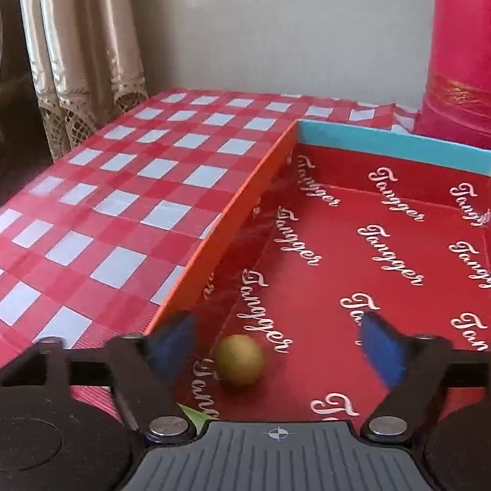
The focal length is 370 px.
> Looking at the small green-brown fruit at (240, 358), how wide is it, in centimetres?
Around 2.4 cm across.
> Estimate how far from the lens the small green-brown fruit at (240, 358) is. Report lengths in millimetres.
Close to 164 mm.
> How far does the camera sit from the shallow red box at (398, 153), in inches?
Looks like 10.9 in.
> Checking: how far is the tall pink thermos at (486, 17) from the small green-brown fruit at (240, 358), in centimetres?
Roughly 35.4 cm in a straight line.
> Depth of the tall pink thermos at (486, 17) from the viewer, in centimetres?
Estimated at 27.3 cm.
